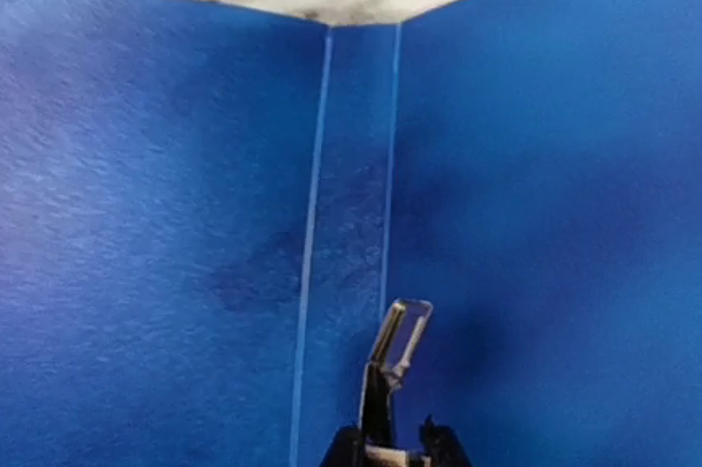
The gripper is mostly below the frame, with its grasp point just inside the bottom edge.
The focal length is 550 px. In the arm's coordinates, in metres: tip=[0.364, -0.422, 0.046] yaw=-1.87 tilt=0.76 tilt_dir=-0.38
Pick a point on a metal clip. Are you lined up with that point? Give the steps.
Metal clip: pixel (402, 339)
Spot straight below the gripper: (396, 451)
Error right in the image ≈ 0.003 m
Error up in the image ≈ 0.022 m
Image right, in the arm's axes = (cos(yaw), sin(yaw)) = (cos(-1.87), sin(-1.87)) = (-0.295, -0.956)
Image up, in the arm's axes = (-sin(yaw), cos(yaw)) = (0.956, -0.295)
Move = error right · image right + error up · image up = 0.003 · (-0.295, -0.956) + 0.022 · (0.956, -0.295) = (0.020, -0.009) m
Goal = tip + move = (0.364, -0.422) + (0.020, -0.009) = (0.384, -0.431) m
Length of the move = √(0.020² + (-0.009)²) = 0.022 m
Lined up (within 0.02 m)? 0.022 ≥ 0.02, so no
